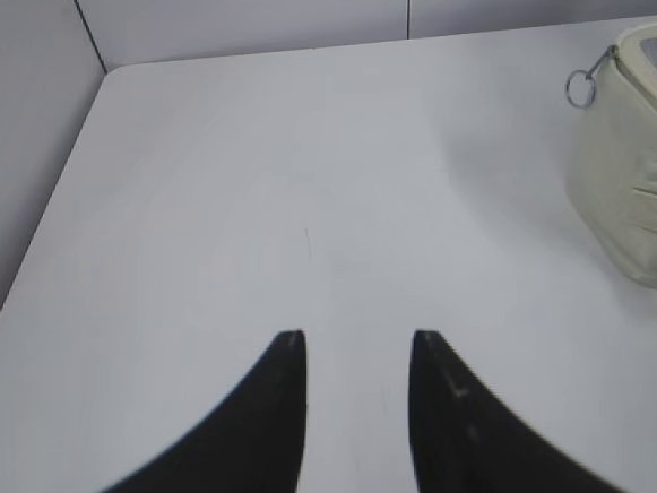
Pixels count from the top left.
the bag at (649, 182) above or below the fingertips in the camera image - above
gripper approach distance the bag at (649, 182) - 25.4 cm
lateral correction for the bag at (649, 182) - right
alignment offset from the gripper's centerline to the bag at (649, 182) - right: 19.6 cm; down: 3.4 cm
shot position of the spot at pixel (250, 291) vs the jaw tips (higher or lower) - higher
